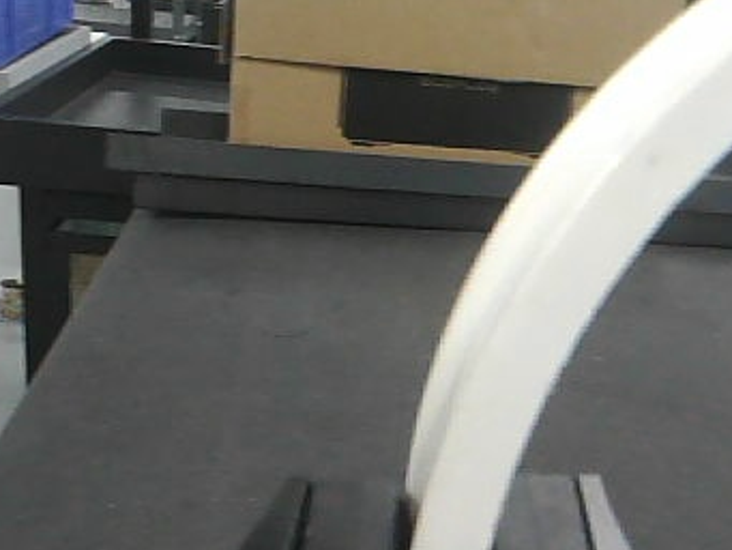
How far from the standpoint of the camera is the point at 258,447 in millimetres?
706

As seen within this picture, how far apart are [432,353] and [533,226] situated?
0.756 m

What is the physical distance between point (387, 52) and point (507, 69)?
0.401 feet

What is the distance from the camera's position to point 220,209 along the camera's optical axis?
108.8 cm

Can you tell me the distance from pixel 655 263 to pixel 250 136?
0.427 metres

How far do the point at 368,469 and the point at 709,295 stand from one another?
451mm

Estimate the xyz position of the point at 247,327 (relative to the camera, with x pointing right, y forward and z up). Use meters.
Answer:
(-0.096, 0.867, -0.042)

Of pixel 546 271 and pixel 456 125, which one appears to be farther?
pixel 456 125

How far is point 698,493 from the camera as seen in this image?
0.684 m

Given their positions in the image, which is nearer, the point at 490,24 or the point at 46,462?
the point at 46,462

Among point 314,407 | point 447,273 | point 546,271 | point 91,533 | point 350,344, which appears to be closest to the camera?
point 546,271

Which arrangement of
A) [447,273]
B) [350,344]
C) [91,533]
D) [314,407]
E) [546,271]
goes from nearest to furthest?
[546,271] < [91,533] < [314,407] < [350,344] < [447,273]

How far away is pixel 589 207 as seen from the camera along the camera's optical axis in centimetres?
8.6

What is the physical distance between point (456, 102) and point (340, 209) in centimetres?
16.1

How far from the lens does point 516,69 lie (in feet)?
3.473

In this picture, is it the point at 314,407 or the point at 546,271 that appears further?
the point at 314,407

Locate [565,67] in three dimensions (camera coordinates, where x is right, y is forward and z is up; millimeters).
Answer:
(201, 1059, 209)

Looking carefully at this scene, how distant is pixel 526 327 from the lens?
8.9 centimetres

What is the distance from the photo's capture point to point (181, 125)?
1.255 m

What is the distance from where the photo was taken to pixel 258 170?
1.062 metres

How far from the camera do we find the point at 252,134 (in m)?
1.075

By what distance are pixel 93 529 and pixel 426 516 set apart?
0.570 m

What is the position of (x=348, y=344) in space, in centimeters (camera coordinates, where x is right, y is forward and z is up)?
(-1.4, 85.2, -5.6)
